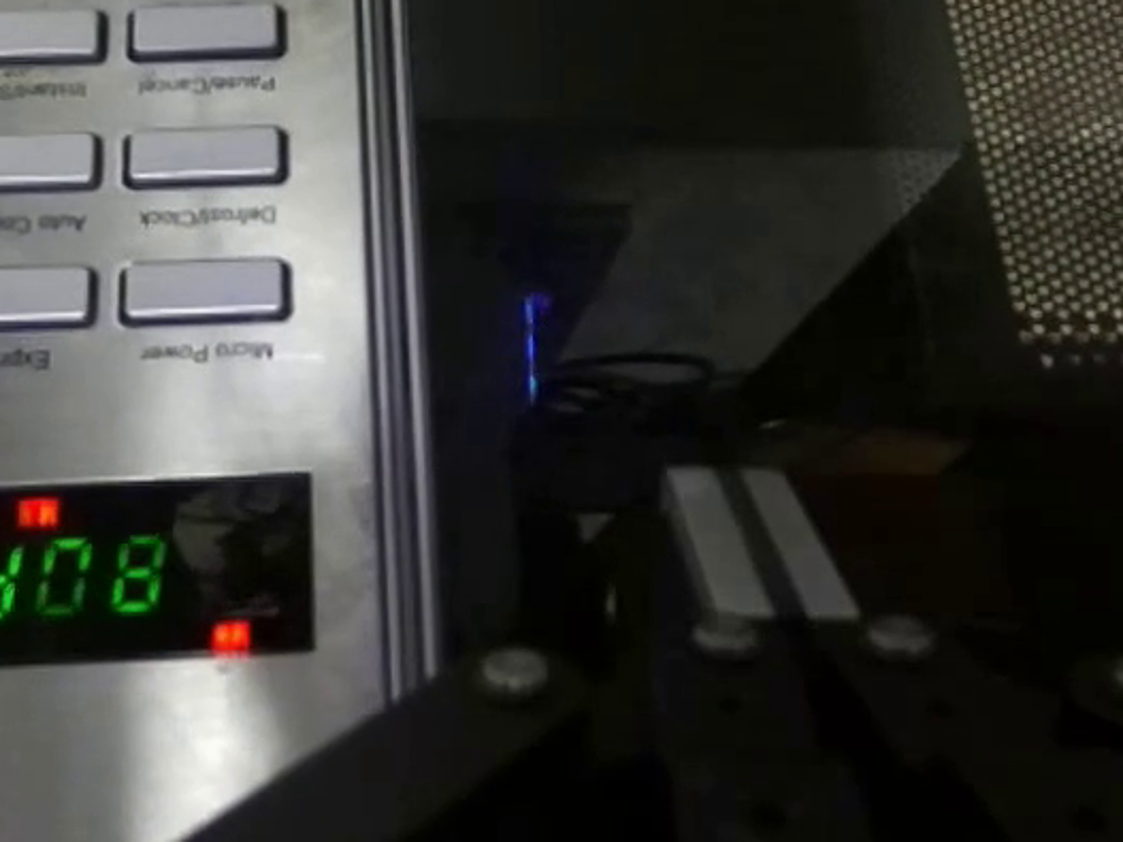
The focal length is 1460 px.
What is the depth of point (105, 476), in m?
0.19
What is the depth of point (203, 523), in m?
0.19
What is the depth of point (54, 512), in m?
0.19
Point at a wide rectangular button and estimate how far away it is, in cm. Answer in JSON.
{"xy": [173, 158], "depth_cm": 21.2}
